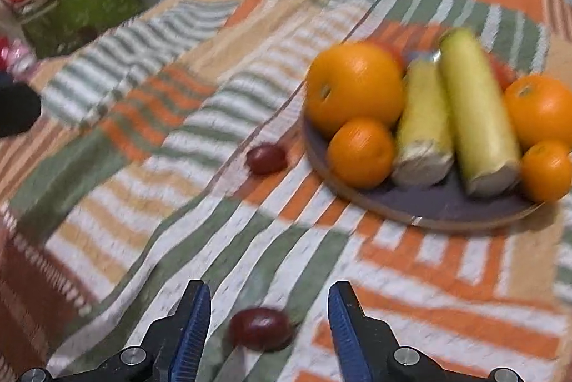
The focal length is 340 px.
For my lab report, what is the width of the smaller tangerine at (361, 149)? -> 3.7 centimetres
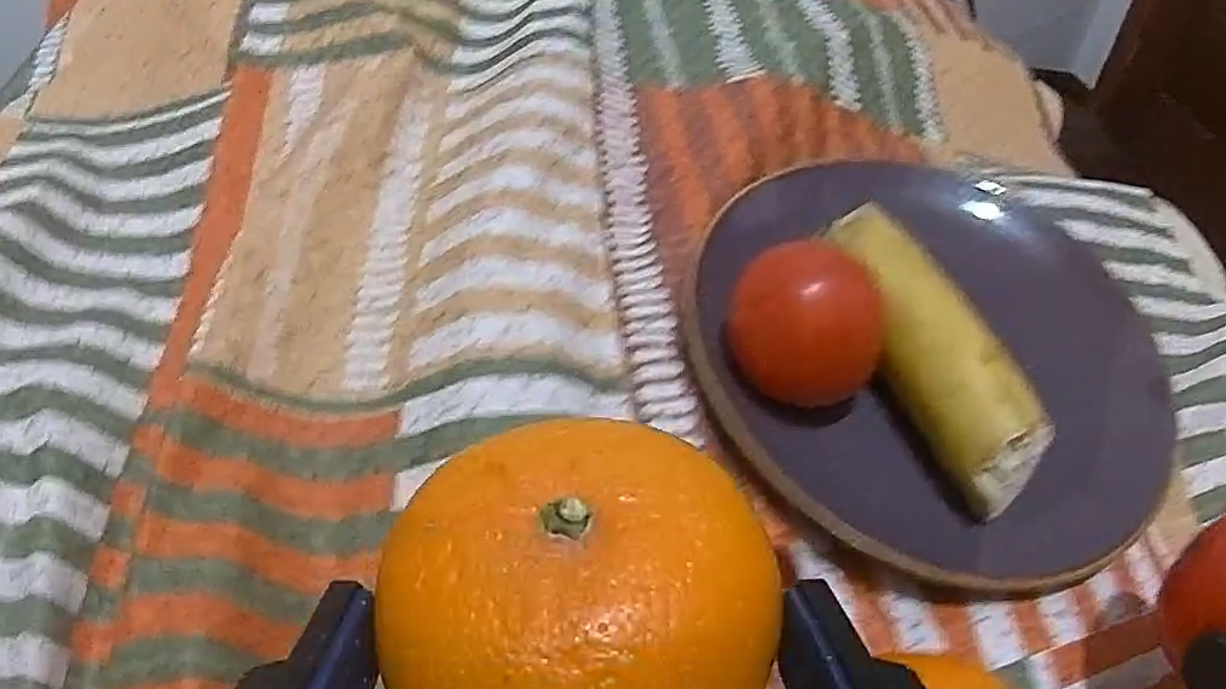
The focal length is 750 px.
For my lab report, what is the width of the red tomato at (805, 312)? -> 4.8 centimetres
